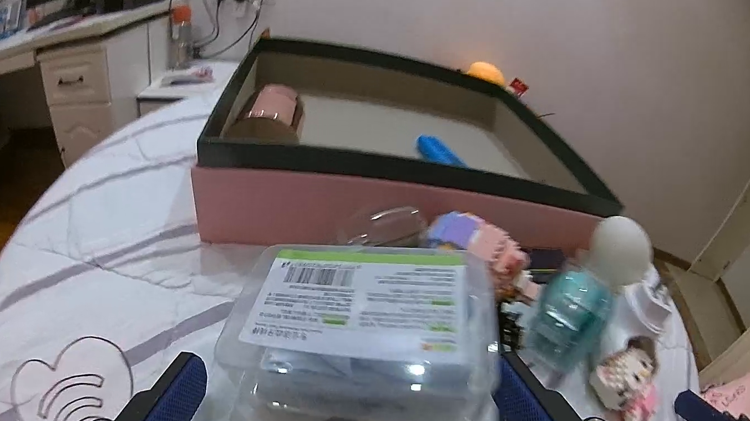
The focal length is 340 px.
Prompt: What is the length of the printed label seen at <364, 329> at its widest or tallest, whichever is longer, in metres? Roughly is fine. Leave out the unit.
Response: 0.07

Prompt: depth check: the printed label seen at <364, 329> vs the pink cylinder seen at <270, 113>, which is farther
Response: pink cylinder

